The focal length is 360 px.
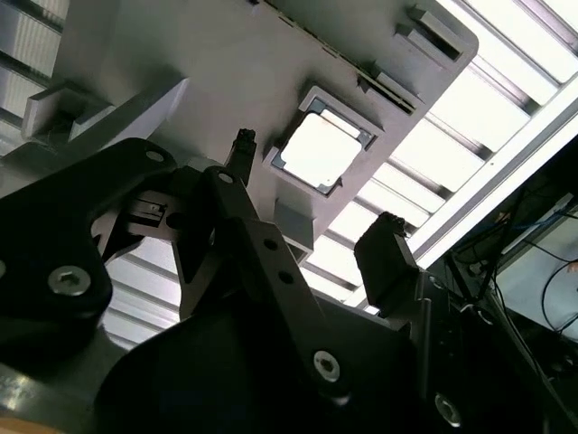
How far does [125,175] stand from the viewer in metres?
0.092

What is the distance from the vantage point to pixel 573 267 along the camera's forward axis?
120.7cm

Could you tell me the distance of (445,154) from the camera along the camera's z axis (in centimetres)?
25.8

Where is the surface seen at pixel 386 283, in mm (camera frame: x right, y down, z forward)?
(36, 25, 129)

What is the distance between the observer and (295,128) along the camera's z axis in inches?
9.14

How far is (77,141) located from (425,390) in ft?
0.443

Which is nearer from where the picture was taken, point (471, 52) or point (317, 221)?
point (471, 52)

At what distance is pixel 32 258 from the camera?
0.061 meters

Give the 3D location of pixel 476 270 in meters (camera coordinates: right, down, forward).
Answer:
(0.687, 0.201, 1.295)

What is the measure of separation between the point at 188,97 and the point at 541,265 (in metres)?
1.380

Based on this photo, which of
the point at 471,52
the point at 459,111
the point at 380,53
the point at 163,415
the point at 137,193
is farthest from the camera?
the point at 459,111

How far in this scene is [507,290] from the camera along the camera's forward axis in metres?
1.292

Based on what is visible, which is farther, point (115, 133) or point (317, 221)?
point (317, 221)

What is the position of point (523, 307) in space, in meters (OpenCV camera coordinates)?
(0.897, 0.351, 1.348)

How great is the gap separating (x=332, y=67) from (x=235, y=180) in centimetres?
14.2

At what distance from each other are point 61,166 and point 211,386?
0.095 metres

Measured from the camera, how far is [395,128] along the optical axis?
241 mm

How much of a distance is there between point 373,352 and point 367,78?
0.524 feet

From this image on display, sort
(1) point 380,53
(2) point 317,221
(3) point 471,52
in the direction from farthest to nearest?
(2) point 317,221 > (1) point 380,53 > (3) point 471,52

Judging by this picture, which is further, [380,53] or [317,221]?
[317,221]

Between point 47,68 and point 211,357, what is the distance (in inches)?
10.01

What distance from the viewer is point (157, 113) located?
0.662ft

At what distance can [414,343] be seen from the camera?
8.5 centimetres
